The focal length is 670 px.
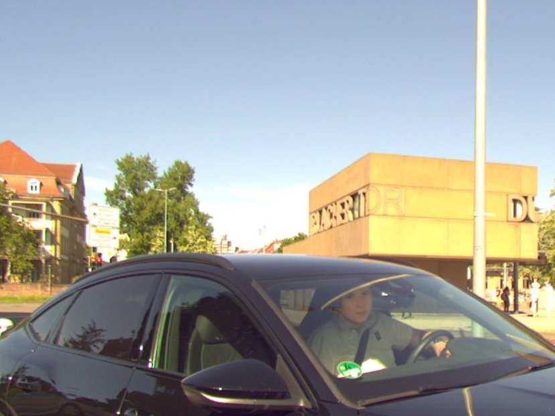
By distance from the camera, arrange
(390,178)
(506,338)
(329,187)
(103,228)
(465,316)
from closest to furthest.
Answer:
(506,338)
(465,316)
(390,178)
(329,187)
(103,228)

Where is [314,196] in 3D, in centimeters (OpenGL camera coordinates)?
(243, 73, -4204)

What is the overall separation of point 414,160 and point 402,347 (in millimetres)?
28936

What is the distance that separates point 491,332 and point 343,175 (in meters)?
32.8

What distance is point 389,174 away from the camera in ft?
103

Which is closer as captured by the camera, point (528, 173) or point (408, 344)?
point (408, 344)

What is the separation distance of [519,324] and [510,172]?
31544 millimetres

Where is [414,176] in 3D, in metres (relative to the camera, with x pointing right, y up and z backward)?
(6.61, 1.50, -31.66)

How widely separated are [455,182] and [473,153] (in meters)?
23.2

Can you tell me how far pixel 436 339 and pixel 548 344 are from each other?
0.78 metres

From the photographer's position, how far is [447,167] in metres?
32.0

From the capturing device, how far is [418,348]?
11.4 feet

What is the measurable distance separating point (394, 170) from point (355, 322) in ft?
94.5

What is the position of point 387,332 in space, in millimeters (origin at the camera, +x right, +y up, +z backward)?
(592, -641, -3479)

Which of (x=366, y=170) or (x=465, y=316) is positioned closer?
(x=465, y=316)

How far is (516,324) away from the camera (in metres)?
3.03

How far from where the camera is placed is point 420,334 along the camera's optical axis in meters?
3.57

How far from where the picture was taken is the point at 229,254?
3.06 m

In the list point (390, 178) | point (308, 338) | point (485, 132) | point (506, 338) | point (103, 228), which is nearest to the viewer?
point (506, 338)

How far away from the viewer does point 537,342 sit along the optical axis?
9.30ft

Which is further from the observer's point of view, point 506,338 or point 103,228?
point 103,228

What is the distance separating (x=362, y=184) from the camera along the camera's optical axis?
3215 cm

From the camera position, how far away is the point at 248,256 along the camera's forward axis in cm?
314
